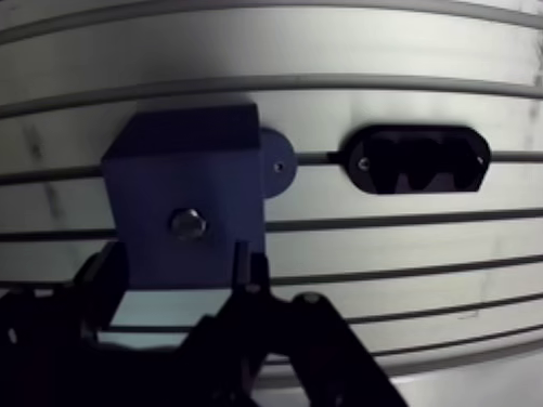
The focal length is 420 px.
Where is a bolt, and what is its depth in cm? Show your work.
Location: (188, 223)
Edge pixels: (170, 224), (206, 224)
Apparent size = 206 - 170 = 36 px
Actual size: about 1.7 cm
Distance from the camera = focal length * actual size / apparent size = 420 * 1.7 / 36 = 19.8 cm
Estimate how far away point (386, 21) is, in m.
0.213
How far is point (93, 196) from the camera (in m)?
0.271
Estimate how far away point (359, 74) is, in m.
0.234
